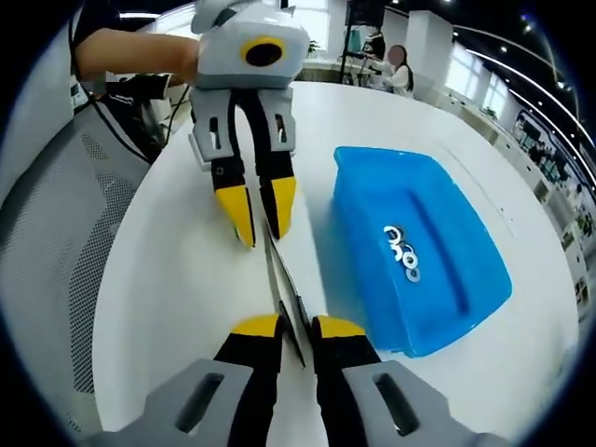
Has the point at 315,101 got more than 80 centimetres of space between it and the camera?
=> Nope
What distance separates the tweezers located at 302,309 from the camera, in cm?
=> 12 centimetres
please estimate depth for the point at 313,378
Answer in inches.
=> 4 inches
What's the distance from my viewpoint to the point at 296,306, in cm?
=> 13 centimetres
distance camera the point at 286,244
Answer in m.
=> 0.16 metres
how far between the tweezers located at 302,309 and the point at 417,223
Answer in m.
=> 0.15 metres
